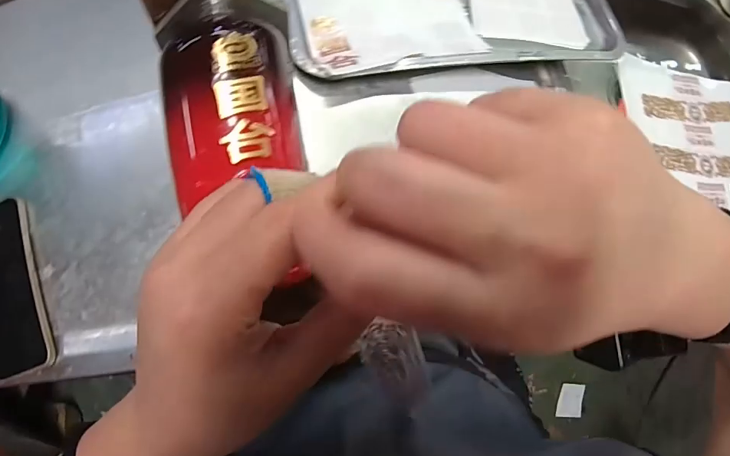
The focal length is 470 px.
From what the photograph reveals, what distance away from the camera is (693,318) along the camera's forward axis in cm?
14.8

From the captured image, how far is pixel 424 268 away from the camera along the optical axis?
0.359 feet

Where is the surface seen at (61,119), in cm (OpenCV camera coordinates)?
(-27.7, -10.4, 36.2)

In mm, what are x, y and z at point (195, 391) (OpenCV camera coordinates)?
(-60, 57, 152)

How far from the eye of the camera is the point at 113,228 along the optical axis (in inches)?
13.83

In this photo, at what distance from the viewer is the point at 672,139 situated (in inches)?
17.00

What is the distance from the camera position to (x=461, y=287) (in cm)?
10.9

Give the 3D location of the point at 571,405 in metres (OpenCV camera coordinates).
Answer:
(0.516, 0.436, 1.038)

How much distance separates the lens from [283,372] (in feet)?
0.537

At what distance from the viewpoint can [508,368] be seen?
18.64 inches

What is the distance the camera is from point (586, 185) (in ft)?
0.352

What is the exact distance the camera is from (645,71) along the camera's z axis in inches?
17.19

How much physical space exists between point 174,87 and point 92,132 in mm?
168
